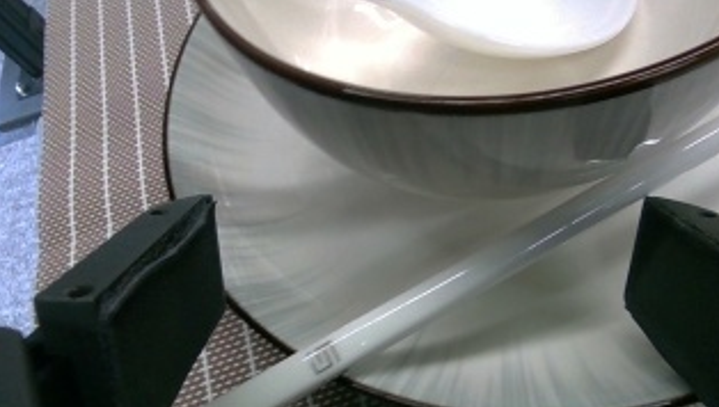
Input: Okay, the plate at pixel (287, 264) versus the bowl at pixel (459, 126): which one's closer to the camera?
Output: Should be the bowl.
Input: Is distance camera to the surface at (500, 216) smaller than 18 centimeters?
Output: Yep
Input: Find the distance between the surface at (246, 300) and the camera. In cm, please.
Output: 10.3 centimeters, roughly.
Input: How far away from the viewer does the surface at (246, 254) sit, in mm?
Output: 120 millimeters from the camera.
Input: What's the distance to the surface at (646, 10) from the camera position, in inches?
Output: I'd say 4.8 inches.
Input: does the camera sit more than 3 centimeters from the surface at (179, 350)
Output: Yep
